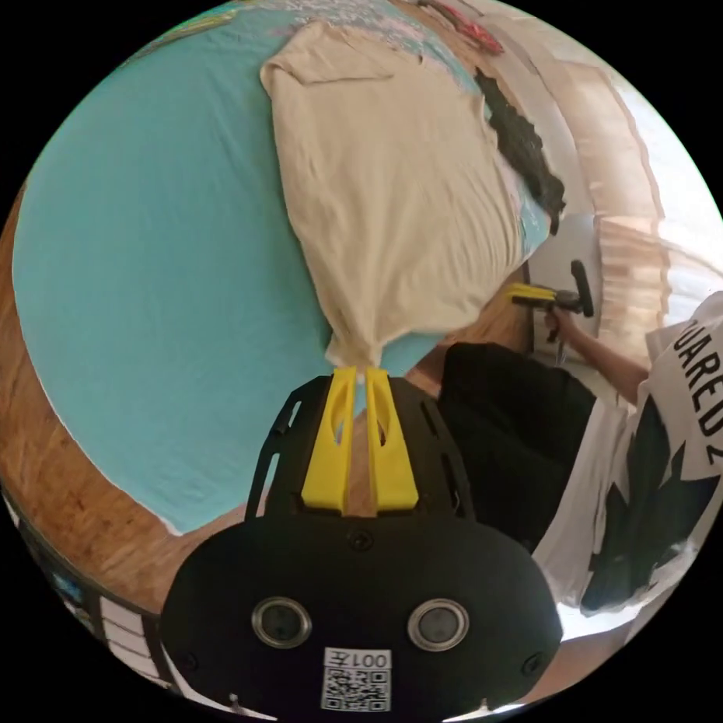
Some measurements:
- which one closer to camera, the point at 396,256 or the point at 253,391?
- the point at 253,391
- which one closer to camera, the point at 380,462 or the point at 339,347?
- the point at 380,462
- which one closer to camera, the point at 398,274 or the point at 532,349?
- the point at 398,274
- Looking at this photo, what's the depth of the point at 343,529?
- 47 millimetres
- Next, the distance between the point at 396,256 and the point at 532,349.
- 3133 millimetres
